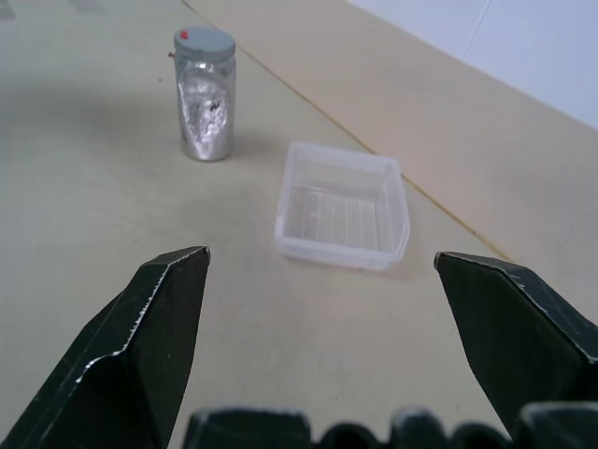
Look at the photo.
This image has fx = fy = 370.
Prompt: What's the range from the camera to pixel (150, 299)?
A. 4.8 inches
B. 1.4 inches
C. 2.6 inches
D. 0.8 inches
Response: C

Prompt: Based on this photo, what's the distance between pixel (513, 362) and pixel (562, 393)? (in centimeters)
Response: 1.2 centimeters

